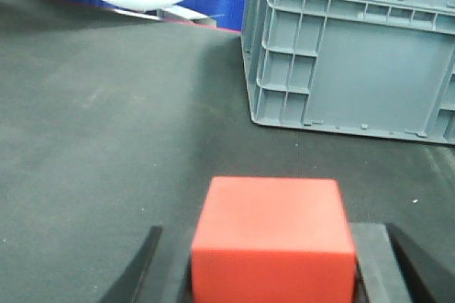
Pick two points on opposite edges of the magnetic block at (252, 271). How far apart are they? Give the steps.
Actual span ≈ 3.3 cm
Endpoints: (191, 271), (355, 271)
Apparent span = 355 - 191 = 164 px
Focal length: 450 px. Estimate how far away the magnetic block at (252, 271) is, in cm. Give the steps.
Depth = focal length × actual span / apparent span = 450 × 3.3 / 164 = 9.1 cm
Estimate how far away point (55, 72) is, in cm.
83.8
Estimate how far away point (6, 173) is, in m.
0.548
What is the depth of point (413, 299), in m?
0.084
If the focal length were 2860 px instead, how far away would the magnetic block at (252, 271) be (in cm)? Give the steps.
Depth = focal length × actual span / apparent span = 2860 × 3.3 / 164 = 57.5 cm
